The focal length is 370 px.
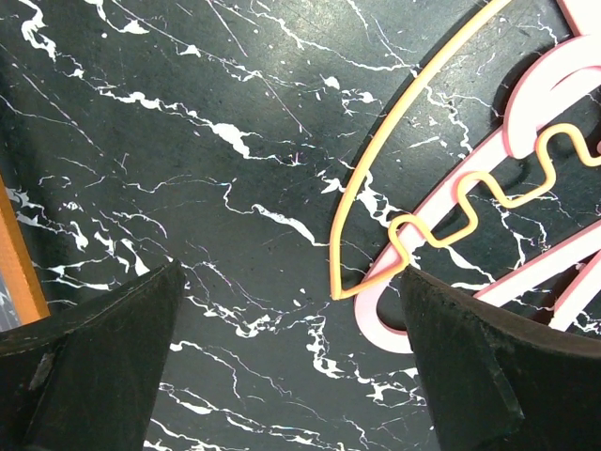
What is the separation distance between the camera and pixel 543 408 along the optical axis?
0.209ft

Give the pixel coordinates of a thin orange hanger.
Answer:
[385, 123]

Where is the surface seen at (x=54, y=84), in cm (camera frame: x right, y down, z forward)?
(-14.6, -8.8, 22.2)

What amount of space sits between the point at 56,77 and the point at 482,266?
0.987 ft

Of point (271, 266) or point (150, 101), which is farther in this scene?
point (271, 266)

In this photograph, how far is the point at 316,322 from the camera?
0.281m

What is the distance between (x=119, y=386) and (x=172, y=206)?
0.166 meters

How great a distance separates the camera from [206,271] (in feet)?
0.880

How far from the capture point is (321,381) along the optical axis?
12.00 inches

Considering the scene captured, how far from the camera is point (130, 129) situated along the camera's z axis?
0.230 m

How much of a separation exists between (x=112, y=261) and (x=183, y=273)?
5.4 cm

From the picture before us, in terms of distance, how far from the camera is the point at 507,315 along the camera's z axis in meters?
0.094

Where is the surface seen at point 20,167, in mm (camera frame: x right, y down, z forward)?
(-184, -40, 245)

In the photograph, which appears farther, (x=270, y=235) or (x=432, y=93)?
(x=270, y=235)

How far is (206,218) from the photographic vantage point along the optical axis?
0.252m

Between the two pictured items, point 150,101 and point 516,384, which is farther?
point 150,101

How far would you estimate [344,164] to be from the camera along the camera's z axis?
232 mm

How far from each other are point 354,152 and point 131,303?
164mm
